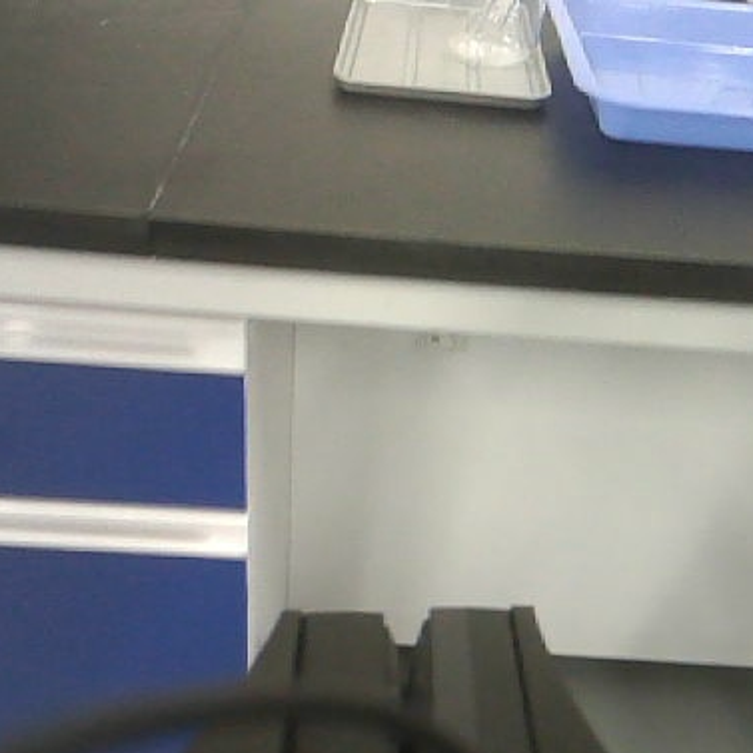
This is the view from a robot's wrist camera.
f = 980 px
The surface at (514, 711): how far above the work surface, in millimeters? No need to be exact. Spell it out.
One hundred thirty-three millimetres.
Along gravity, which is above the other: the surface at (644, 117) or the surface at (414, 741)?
The surface at (414, 741).
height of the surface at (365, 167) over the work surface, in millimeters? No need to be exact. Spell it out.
Zero millimetres.
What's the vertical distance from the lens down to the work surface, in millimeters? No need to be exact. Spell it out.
Two hundred fourteen millimetres.
